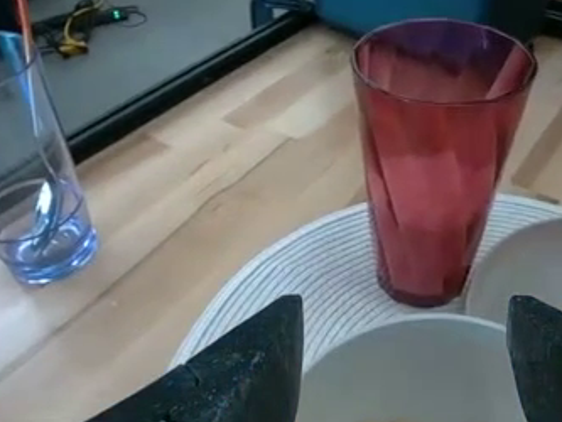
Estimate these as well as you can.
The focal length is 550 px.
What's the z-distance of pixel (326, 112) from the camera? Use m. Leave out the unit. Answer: 0.528
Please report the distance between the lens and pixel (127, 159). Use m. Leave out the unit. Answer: 0.501
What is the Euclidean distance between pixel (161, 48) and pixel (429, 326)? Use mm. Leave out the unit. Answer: 2740
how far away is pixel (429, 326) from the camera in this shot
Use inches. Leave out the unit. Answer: 9.8
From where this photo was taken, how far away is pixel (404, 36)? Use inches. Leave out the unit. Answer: 11.5
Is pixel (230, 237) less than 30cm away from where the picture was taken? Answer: No
